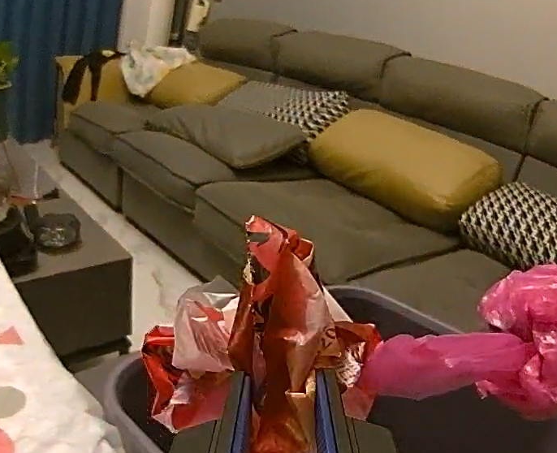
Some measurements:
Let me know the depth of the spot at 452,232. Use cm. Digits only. 147
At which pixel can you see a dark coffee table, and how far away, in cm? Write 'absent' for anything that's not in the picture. 65,261, 93 cm
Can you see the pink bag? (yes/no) yes
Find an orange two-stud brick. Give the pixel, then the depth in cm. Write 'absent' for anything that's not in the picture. absent
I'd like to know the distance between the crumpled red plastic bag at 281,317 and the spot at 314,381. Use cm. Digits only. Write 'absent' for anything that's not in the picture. 2
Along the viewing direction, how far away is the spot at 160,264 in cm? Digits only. 179
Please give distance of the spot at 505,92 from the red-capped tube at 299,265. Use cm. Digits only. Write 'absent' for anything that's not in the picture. absent
